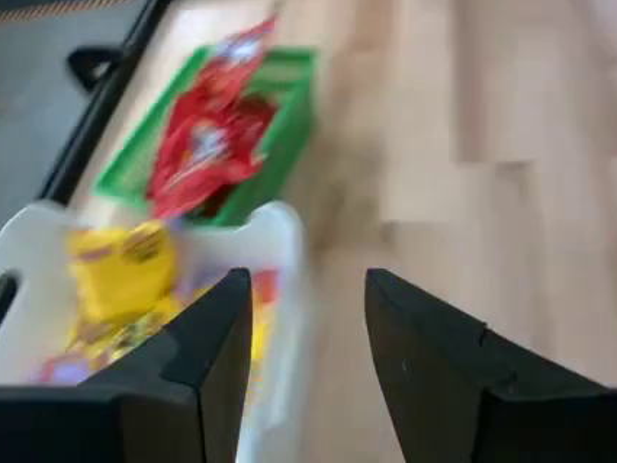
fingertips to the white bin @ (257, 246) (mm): 152
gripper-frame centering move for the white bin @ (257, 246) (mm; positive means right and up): [-16, -54]
